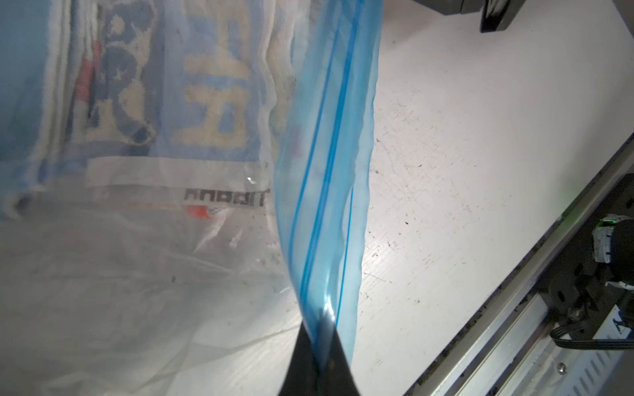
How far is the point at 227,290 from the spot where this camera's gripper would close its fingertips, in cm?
9.3

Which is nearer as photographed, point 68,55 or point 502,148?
point 68,55

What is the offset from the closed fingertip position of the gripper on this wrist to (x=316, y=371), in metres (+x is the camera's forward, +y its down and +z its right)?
(-0.024, 0.003, 0.000)

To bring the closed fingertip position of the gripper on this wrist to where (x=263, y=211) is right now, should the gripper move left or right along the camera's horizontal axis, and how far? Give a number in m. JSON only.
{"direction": "left", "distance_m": 0.041}

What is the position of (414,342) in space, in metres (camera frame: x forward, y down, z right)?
(0.189, 0.119, 0.084)

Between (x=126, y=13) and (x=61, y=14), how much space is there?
0.039 metres

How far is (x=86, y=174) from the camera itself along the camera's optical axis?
0.148 metres

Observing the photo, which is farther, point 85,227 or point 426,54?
point 426,54

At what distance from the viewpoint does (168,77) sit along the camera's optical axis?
16.5cm

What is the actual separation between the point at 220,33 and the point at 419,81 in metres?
0.181

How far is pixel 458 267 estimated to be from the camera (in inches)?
8.10

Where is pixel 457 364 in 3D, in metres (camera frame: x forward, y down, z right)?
(0.196, 0.141, 0.125)

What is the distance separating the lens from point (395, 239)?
0.194 m

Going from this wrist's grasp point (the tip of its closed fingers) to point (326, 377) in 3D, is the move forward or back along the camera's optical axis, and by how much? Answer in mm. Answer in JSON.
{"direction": "back", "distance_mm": 33}

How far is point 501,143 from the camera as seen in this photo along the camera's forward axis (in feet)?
0.755

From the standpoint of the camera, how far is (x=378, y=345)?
0.598 ft

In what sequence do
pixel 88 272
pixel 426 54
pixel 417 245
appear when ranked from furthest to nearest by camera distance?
pixel 426 54 → pixel 417 245 → pixel 88 272

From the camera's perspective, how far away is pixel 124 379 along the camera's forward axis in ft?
0.469

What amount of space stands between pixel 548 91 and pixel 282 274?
0.344 m

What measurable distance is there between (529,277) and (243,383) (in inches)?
10.87

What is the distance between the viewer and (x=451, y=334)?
198 mm

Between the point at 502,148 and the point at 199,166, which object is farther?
the point at 502,148

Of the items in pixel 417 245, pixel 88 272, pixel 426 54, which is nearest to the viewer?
pixel 88 272

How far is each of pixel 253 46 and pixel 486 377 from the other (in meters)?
0.337

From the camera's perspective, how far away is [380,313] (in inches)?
7.29

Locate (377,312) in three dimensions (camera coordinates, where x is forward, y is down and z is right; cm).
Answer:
(18.4, 9.2, 5.1)

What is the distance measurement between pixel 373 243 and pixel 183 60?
20.2 cm
